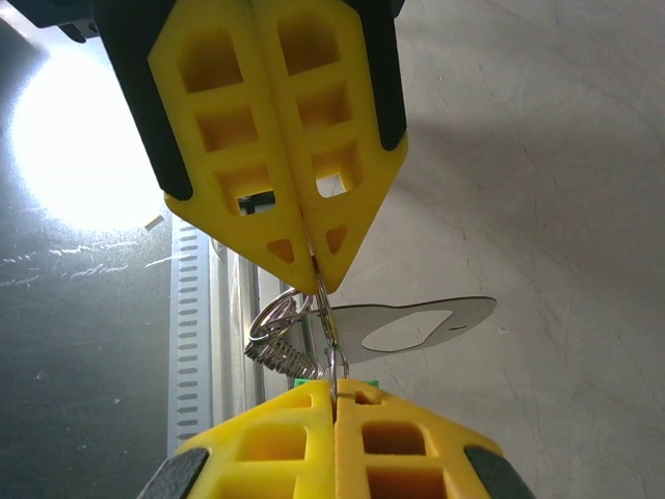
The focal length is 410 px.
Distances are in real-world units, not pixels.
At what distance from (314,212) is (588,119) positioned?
43.2 cm

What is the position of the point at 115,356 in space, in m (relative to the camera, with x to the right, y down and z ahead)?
(-0.200, 0.099, 0.383)

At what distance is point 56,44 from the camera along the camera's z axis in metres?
0.531

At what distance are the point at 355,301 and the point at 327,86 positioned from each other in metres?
0.307

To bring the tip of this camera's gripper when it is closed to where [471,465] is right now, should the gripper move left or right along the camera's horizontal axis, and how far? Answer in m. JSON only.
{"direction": "right", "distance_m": 0.019}

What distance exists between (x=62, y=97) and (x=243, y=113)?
0.548m

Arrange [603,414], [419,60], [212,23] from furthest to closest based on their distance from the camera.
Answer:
[419,60] > [603,414] > [212,23]

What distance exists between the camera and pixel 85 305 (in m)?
0.403

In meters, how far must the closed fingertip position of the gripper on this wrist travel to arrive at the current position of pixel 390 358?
0.273

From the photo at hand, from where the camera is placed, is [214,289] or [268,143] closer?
[268,143]

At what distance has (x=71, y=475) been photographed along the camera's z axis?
1.155 ft

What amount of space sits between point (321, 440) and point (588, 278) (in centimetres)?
36.9

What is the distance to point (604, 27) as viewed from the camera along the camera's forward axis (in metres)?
0.438

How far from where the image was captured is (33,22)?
0.092m

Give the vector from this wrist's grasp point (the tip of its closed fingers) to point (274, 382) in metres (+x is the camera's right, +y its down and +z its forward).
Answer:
(-0.048, 0.080, 0.267)

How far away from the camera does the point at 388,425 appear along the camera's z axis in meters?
0.072

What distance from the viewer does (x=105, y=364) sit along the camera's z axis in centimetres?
38.1

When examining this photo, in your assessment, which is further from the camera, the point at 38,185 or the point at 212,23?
the point at 38,185

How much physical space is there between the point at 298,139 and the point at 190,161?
0.021m

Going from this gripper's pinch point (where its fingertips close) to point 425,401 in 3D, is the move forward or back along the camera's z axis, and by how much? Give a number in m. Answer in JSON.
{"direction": "forward", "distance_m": 0.247}

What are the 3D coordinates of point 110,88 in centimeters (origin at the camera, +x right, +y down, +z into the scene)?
(-26.5, -19.8, 49.5)

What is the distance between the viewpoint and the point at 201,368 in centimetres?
37.1

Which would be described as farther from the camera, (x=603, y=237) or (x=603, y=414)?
(x=603, y=237)

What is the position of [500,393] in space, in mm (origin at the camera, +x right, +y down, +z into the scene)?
(142, 117, 335)

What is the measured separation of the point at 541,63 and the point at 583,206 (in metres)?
0.169

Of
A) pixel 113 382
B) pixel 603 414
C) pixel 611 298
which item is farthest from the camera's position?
pixel 113 382

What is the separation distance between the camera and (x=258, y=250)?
3.47 inches
